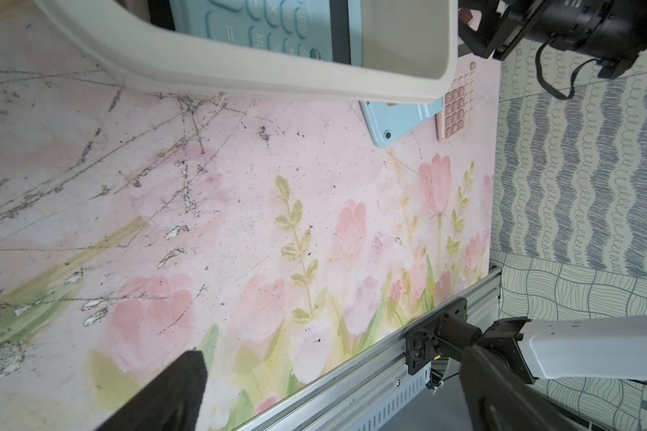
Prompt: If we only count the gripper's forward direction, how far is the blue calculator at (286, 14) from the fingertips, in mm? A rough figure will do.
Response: 155 mm

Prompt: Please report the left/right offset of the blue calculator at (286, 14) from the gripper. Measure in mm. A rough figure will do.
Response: 32 mm to the left

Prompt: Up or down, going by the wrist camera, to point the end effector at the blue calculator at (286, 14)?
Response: Up

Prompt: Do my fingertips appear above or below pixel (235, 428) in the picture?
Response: Above

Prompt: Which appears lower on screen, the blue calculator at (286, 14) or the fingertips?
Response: The fingertips

